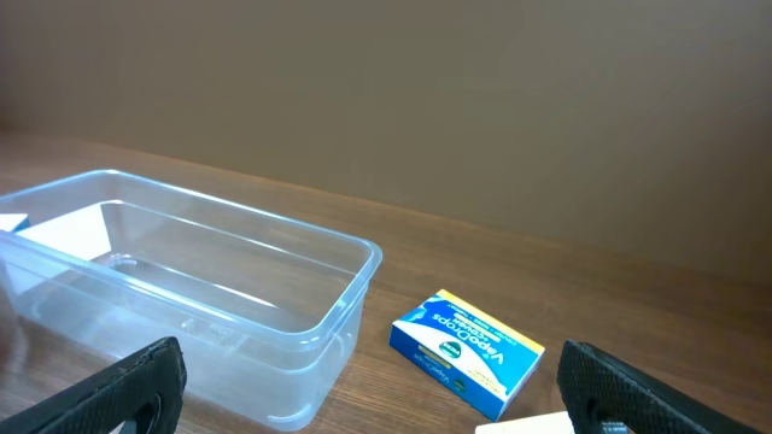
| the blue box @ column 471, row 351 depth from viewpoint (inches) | 13.0 |
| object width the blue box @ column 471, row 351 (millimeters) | 110 |
